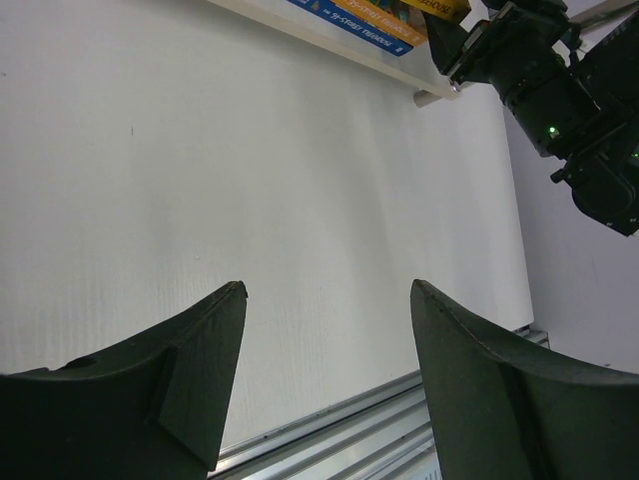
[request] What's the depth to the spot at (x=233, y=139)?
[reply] 381mm.
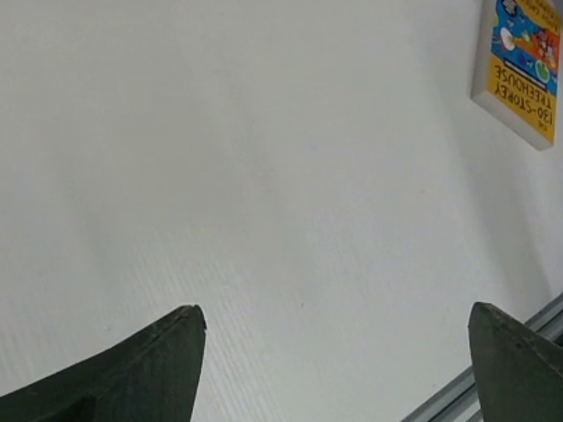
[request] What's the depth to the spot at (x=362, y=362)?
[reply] 435mm.
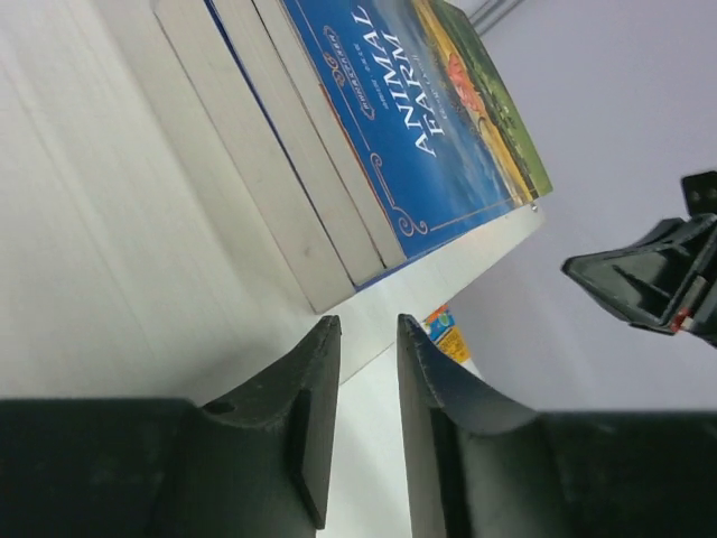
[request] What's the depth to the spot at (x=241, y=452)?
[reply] 46mm.
